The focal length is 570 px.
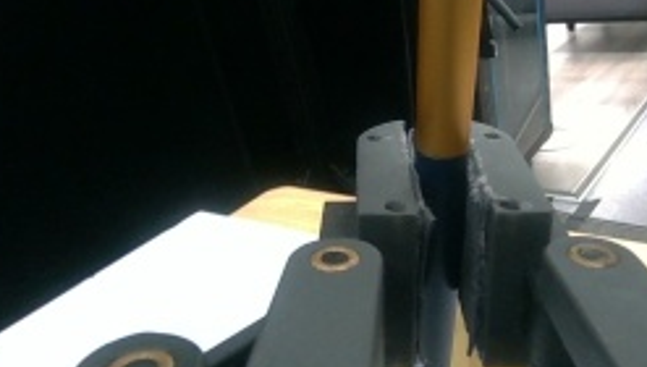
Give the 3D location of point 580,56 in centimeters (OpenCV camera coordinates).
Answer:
(145.7, -72.3, 308.4)

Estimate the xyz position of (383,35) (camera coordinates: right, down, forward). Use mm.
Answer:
(146, -350, 1340)

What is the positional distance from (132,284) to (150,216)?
2.904ft

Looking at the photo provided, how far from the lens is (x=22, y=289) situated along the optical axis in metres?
1.158

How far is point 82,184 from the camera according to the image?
1227 millimetres

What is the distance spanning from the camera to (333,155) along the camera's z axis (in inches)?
62.92

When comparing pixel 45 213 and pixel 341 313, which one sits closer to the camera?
pixel 341 313

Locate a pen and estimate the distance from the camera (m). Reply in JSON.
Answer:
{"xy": [451, 19], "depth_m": 0.083}

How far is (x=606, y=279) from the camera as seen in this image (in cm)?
6.6

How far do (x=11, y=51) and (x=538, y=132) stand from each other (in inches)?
63.41

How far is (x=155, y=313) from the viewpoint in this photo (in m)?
0.448

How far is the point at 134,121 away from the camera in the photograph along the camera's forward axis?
4.248ft

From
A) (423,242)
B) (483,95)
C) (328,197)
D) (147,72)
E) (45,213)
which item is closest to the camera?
(423,242)

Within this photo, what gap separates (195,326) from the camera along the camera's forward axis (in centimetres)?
42.0

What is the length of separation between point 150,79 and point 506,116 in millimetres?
1009

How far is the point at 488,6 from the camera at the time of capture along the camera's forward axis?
57.71 inches

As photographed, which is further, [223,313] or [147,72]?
[147,72]

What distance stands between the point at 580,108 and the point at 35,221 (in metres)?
2.112
